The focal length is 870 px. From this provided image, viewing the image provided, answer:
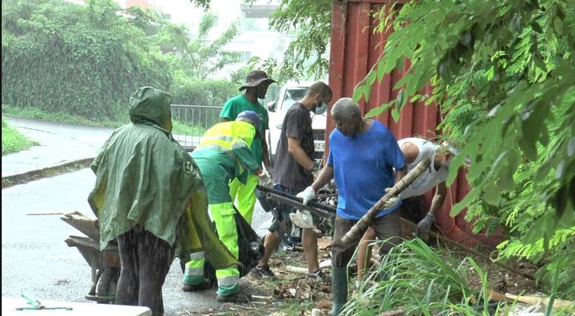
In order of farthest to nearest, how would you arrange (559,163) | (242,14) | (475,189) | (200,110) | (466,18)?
(242,14) > (200,110) > (466,18) > (475,189) > (559,163)

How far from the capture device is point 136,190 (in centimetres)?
594

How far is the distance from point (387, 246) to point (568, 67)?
4539 millimetres

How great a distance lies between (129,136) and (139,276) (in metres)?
0.98

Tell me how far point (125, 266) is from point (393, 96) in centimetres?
468

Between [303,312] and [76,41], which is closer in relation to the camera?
[303,312]

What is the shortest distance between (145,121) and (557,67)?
3967mm

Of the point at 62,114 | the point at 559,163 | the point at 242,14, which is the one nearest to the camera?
the point at 559,163

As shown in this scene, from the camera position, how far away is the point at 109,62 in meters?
33.3

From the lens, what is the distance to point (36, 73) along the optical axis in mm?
32625

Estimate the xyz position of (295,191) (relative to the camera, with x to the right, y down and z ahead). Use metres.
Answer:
(0.08, 0.36, 9.40)

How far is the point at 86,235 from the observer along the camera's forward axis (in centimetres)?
711

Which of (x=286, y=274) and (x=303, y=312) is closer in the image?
(x=303, y=312)

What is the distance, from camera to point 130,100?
20.4ft

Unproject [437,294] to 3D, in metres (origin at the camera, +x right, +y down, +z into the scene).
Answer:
(0.95, 0.86, 5.51)

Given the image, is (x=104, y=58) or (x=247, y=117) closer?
(x=247, y=117)

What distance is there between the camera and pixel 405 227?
814 centimetres

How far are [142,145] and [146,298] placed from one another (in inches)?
41.6

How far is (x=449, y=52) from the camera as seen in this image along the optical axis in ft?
8.45

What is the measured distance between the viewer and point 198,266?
816 centimetres

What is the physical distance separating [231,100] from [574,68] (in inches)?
298

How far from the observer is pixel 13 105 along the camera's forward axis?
106 ft

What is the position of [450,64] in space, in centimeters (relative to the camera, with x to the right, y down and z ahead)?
(48, -28, 258)
